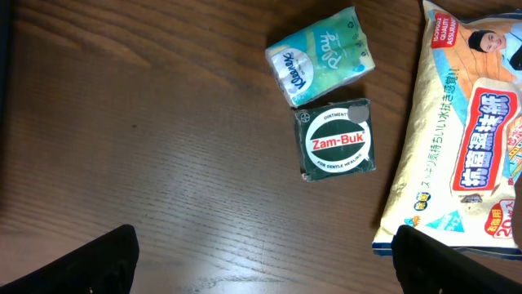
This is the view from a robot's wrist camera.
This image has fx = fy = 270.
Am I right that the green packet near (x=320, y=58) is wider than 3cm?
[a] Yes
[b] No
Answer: a
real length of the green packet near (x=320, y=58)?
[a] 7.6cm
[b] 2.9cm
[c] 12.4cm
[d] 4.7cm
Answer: a
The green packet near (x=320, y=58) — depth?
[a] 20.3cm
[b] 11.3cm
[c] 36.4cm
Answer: a
